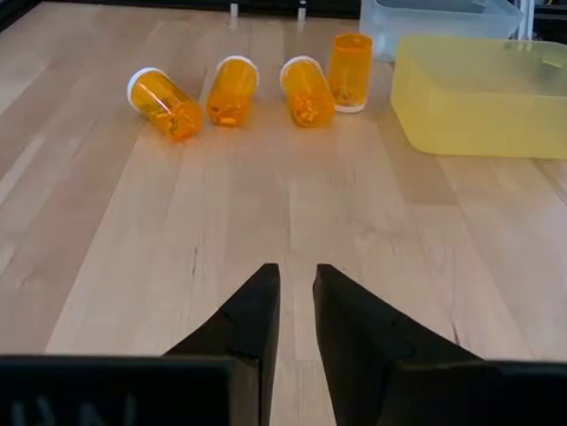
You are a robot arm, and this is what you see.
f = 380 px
Is the surface at (176, 286) or the yellow bin near (502, 96) the nearer one?
(a) the yellow bin near (502, 96)
(b) the surface at (176, 286)
b
Is the surface at (99, 326) or the surface at (428, 156) the nearer one?
(a) the surface at (428, 156)
(b) the surface at (99, 326)
b
Is the surface at (265, 143) or the surface at (149, 52) the nearer one?
(a) the surface at (265, 143)
(b) the surface at (149, 52)
a
Tell me the distance between the camera and the surface at (391, 127).
(a) 40.7cm
(b) 416.6cm
(c) 191.8cm
(d) 88.3cm
a
